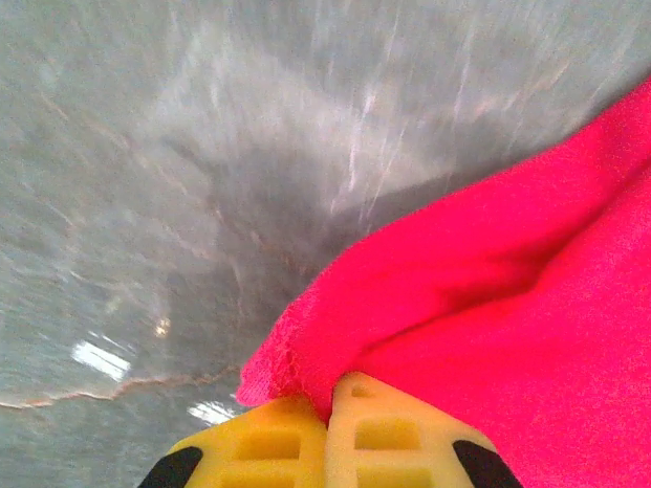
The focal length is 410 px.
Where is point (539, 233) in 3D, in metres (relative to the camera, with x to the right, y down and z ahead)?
(0.062, -0.003, 0.120)

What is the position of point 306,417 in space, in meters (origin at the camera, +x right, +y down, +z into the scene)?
(-0.003, 0.031, 0.073)

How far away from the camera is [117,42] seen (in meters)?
0.10

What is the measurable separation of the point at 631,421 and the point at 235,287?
0.434ft

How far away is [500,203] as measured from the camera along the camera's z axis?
0.12m

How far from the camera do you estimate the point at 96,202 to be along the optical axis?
105 millimetres

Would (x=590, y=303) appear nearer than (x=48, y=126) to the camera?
No

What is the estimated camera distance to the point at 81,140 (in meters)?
0.10

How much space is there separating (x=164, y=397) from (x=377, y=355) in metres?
0.06

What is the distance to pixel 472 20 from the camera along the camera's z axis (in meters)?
0.11

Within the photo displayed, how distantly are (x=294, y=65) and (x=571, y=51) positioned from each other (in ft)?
0.26

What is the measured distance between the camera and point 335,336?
4.22 inches

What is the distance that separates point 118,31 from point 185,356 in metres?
0.09

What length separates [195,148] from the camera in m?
0.11

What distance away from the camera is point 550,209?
11.9cm

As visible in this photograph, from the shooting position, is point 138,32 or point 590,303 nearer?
point 138,32

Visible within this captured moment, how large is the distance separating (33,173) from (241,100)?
5.5 cm

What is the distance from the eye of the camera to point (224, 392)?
0.379 ft

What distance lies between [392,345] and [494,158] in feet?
0.20

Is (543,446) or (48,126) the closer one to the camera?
(48,126)

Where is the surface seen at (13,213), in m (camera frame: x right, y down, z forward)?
(-0.079, -0.008, 0.102)
